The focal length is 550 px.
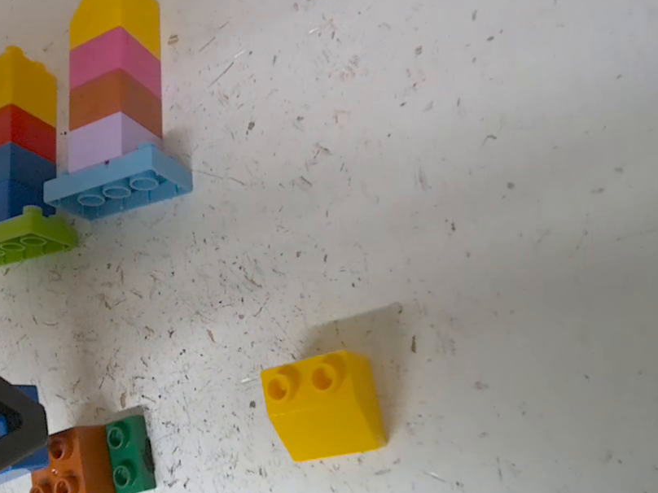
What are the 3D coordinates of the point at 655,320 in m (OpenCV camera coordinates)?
(0.093, 0.023, 0.192)

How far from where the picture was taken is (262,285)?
0.763ft

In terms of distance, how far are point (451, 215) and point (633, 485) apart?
0.10m

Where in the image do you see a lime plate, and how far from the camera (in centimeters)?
(14, 246), 26.2 centimeters

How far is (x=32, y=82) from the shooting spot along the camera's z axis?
281mm

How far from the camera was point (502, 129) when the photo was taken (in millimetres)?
218

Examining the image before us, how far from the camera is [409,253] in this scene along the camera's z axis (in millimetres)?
217

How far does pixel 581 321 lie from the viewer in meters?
0.20

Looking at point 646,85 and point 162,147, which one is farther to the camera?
point 162,147

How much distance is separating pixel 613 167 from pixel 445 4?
0.272ft

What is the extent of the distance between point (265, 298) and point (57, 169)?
0.14 m

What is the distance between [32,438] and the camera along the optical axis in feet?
0.59

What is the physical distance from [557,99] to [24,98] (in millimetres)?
239

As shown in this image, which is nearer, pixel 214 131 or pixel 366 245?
pixel 366 245

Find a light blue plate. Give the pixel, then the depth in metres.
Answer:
(120, 192), 0.245 metres

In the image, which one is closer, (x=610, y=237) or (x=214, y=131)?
(x=610, y=237)

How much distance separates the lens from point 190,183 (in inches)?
10.02

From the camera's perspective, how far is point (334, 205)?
231mm

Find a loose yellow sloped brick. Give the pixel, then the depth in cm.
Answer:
(322, 407), 18.2 cm

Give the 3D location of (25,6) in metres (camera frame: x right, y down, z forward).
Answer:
(-0.188, -0.140, 0.326)
